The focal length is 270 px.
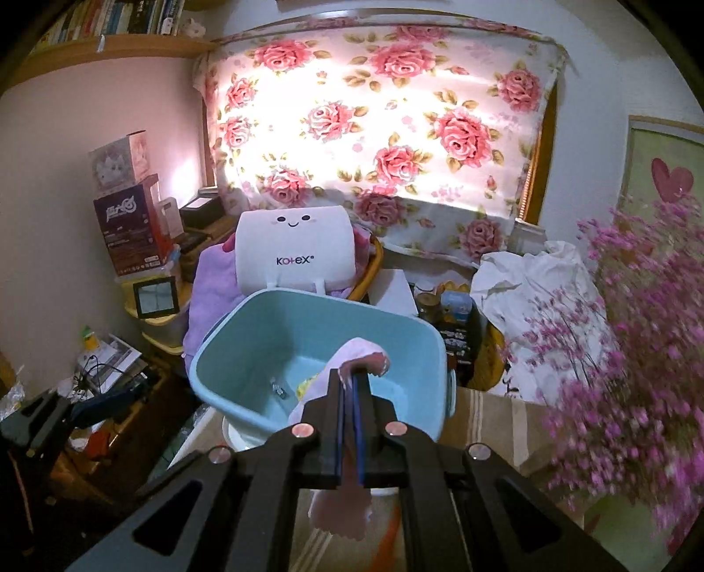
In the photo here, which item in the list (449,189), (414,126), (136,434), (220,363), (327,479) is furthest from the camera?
(449,189)

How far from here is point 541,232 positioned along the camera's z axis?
0.823 meters

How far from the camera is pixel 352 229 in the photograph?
0.779 m

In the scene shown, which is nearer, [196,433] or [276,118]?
[196,433]

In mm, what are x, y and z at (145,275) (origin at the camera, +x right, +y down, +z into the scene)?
(-720, -108, 768)

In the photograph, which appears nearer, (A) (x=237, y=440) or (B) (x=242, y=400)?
(A) (x=237, y=440)

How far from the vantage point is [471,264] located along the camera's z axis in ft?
3.207

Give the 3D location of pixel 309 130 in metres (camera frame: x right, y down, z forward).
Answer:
(-0.146, -0.670, 0.873)

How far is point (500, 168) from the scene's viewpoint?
749 millimetres

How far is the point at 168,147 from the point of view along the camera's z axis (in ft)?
2.873

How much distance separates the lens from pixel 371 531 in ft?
0.920

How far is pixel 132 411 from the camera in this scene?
0.604 metres

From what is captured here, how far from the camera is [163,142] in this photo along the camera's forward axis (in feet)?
2.758

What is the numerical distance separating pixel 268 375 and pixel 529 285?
0.792 m

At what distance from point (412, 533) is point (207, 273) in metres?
0.988

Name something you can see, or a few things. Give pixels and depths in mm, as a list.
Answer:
- pink cloth [359,352]: 124 mm
- light blue plastic tub [229,343]: 397 mm

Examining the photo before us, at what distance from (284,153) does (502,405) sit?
3.634ft

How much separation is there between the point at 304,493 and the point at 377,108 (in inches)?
42.61
